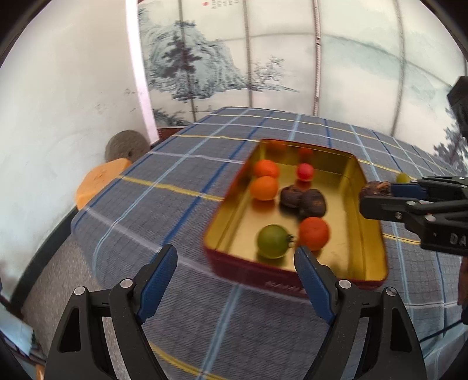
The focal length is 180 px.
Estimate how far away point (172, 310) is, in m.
0.147
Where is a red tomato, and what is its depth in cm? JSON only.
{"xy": [305, 172], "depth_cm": 26.8}
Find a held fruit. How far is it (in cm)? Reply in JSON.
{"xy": [376, 190], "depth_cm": 12.0}
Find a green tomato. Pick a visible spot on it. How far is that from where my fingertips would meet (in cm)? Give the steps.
Where the fingertips would meet: pixel (234, 244), depth ≈ 13.1 cm
Green tomato: pixel (273, 241), depth ≈ 16.8 cm
Ahead = object depth − fingertip depth = 16.8 − 13.1 = 3.7 cm
Right of the fingertips ≈ 3.8 cm
Down from the fingertips ≈ 0.8 cm
Total distance = √(ahead² + right² + down²) = √(3.7² + 3.8² + 0.8²) = 5.4 cm
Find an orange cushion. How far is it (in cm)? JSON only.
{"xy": [99, 181], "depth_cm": 65.3}
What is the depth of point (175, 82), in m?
1.216
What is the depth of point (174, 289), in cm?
16.4
